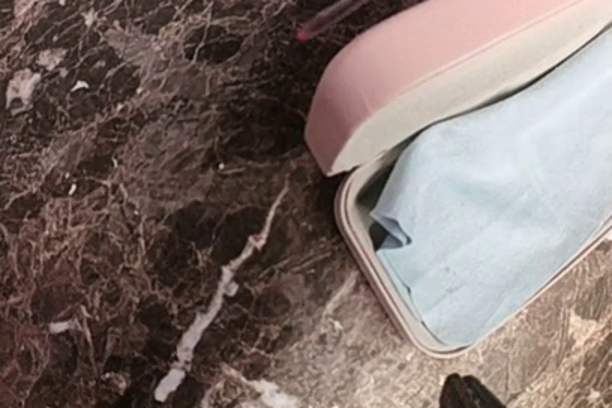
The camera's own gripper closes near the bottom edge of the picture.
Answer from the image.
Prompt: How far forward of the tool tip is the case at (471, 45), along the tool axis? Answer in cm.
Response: 2.8 cm

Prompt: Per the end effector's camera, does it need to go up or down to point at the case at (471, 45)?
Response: Up

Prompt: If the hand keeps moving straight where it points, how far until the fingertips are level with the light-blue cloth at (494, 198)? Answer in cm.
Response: 8.0 cm

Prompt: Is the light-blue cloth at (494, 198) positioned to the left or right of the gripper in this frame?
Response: Right

